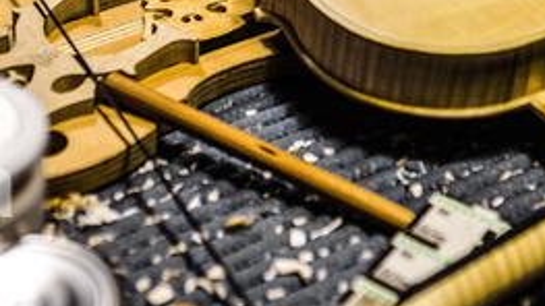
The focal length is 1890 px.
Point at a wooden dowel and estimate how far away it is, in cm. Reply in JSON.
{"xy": [255, 151], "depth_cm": 100.7}
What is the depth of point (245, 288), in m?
0.98
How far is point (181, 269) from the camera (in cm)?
98.4
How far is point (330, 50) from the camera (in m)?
1.02
